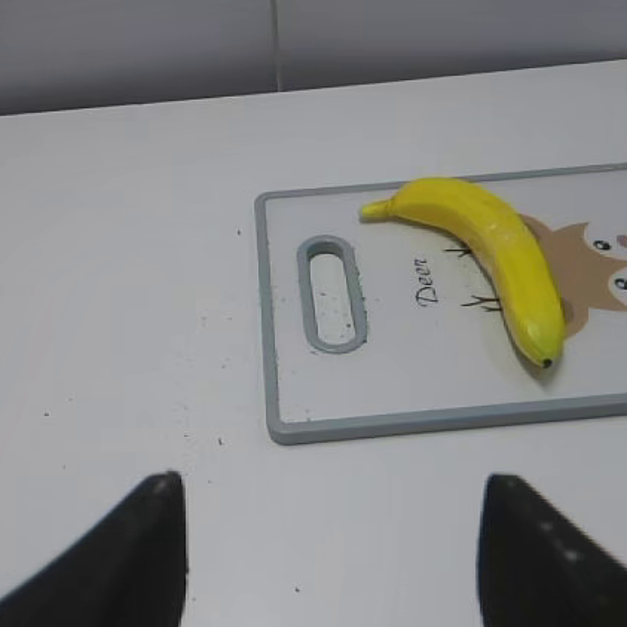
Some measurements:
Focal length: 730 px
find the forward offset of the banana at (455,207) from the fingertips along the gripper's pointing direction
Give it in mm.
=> Still 390 mm.
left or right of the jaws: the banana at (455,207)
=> Easy: right.
